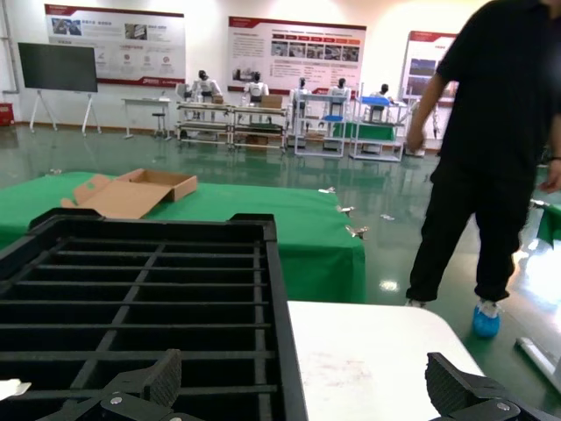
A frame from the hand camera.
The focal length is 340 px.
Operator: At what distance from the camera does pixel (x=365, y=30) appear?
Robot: About 7.678 metres from the camera.
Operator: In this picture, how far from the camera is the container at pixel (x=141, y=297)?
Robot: 0.388 metres.
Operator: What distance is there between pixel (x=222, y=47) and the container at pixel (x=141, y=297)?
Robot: Somewhere around 8.555 metres.
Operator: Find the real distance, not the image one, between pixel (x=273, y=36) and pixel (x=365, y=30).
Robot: It's about 2.081 metres.
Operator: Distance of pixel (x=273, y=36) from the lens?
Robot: Looks like 7.799 metres.
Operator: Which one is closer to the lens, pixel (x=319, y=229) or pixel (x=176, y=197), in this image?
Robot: Pixel (x=319, y=229) is in front.
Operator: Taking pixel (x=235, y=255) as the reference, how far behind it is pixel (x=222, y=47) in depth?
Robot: Around 7.418 metres deeper.
